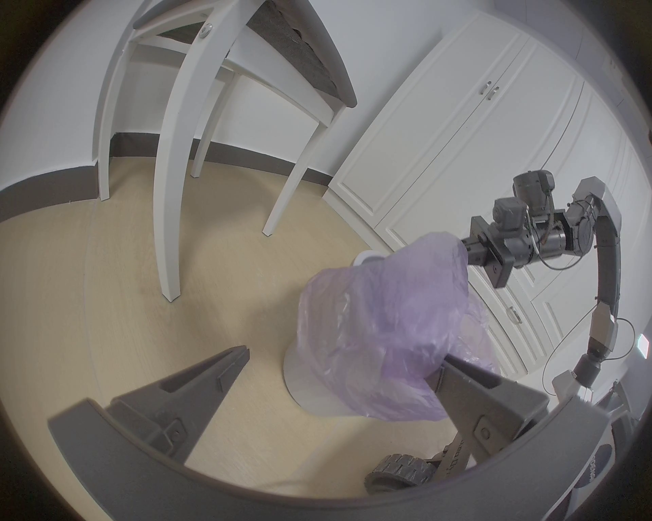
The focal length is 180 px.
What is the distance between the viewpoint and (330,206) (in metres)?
1.061

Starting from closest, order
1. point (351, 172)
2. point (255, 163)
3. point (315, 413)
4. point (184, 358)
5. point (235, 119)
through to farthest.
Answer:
point (184, 358), point (315, 413), point (235, 119), point (255, 163), point (351, 172)

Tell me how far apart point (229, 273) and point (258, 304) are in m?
0.098

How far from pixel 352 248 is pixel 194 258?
64.9cm

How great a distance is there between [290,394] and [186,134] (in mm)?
392

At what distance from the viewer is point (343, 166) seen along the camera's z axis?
953 mm

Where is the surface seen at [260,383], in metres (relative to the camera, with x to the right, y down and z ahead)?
(-0.112, 0.208, 0.253)

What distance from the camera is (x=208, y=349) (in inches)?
9.56

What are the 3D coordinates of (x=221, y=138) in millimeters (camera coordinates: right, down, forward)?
(-453, -532, 597)

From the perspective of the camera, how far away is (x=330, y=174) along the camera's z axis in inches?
49.88

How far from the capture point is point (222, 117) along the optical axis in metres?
0.526

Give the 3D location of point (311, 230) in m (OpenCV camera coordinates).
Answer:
(-0.058, -0.127, 0.715)

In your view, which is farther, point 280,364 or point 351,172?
point 351,172

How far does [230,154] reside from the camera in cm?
67.4

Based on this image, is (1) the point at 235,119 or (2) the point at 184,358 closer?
(2) the point at 184,358

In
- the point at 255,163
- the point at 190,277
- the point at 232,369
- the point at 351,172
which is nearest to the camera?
the point at 232,369

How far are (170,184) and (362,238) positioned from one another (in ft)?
3.010

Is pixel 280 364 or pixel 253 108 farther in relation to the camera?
pixel 253 108

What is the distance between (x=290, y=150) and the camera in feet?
2.911

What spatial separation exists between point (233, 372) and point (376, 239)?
92.8cm

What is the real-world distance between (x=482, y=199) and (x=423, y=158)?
32.8cm

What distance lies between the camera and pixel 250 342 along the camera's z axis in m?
0.296

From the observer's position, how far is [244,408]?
0.689ft
